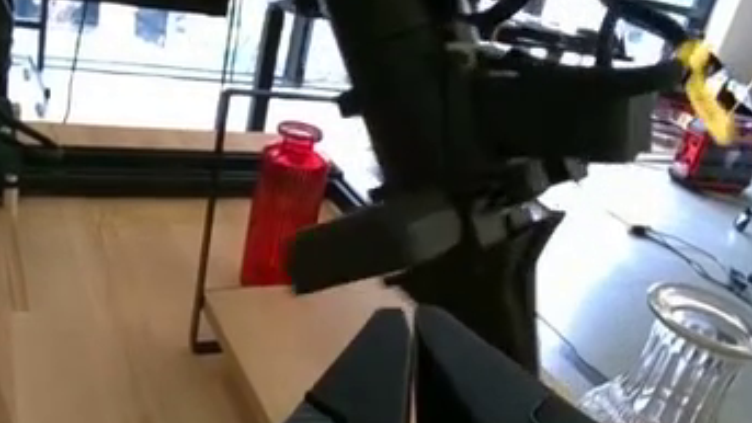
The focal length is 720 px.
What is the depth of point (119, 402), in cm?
42.3
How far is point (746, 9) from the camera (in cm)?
494.0
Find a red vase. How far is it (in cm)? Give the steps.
Location: (290, 191)
Edge pixels: (255, 199), (317, 213)
Size in pixels = √((317 − 255)² + (213 − 199)²) = 64 px
Real size ≈ 4.8 cm
Distance = focal length × real size ÷ size in pixels = 720 × 4.8 ÷ 64 = 54.0 cm
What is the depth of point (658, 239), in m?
3.372
